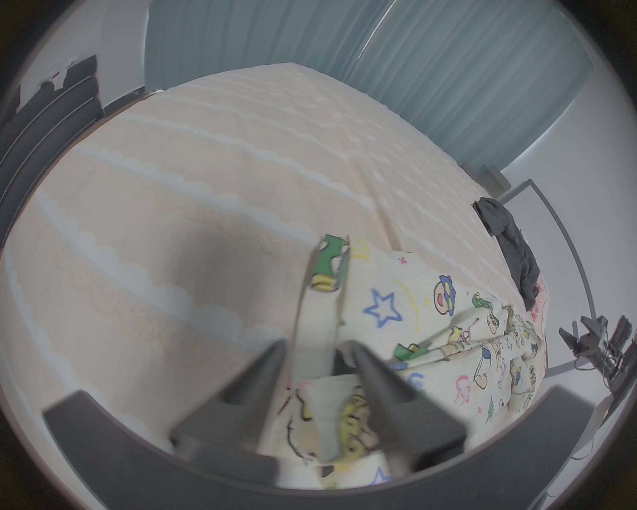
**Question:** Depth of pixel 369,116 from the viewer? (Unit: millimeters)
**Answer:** Approx. 425 millimeters.

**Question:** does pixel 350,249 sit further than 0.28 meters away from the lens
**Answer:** No.

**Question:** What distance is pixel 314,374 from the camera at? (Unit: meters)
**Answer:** Approx. 0.083 meters.

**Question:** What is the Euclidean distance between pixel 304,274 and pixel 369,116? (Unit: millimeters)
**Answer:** Approx. 562 millimeters.

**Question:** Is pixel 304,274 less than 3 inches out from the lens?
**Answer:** No.

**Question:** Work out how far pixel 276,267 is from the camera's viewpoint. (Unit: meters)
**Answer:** Approx. 0.108 meters.

